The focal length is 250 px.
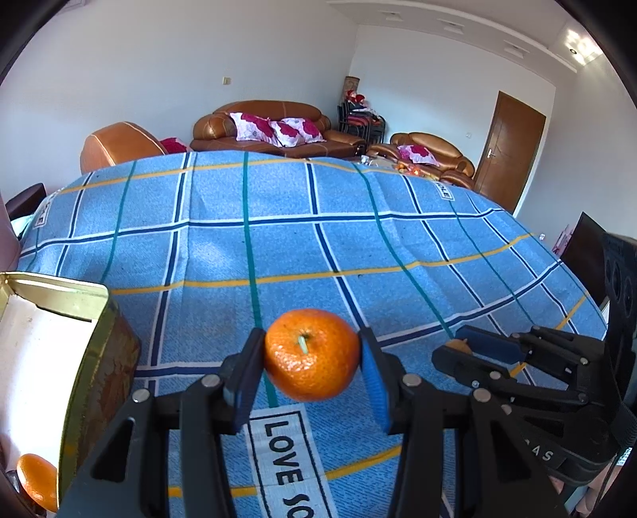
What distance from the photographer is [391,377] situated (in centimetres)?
7.8

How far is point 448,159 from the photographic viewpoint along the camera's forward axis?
9.206ft

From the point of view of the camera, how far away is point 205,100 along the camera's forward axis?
1.894 meters

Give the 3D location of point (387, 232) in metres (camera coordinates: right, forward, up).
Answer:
(0.093, 0.283, 0.048)

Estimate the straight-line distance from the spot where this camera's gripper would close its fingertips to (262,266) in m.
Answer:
0.104

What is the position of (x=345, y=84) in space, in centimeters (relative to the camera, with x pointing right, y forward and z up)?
(60.8, 333.4, 331.6)

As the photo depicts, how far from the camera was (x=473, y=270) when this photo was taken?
26.3 centimetres

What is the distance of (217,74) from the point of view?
5.858 ft

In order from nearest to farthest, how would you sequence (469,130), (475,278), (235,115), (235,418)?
(235,418) → (475,278) → (235,115) → (469,130)

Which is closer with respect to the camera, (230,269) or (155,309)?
(155,309)

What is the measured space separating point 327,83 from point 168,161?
4.033m

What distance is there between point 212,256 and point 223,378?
157 mm

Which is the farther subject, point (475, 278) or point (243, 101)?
point (243, 101)

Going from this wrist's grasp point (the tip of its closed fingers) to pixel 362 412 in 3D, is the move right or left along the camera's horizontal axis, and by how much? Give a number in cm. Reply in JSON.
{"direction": "right", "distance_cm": 3.2}

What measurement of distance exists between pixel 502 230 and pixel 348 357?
0.395 metres

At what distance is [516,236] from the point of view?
29.8 centimetres

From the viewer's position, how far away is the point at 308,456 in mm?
106

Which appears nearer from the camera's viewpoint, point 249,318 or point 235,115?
point 249,318

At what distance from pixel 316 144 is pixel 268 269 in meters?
2.673

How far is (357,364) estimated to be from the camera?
10.3 centimetres

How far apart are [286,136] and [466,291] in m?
2.410

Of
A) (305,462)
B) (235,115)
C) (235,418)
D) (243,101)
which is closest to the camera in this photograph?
(235,418)

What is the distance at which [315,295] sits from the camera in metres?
0.202

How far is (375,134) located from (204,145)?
8.826ft

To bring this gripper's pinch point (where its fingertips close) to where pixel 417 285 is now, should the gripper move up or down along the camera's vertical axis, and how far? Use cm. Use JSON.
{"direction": "up", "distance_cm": 2.1}

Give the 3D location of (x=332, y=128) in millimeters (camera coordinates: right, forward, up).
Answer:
(342, 3492, 2361)

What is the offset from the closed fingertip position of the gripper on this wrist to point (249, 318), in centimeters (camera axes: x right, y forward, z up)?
(-4.6, 4.4, 0.1)
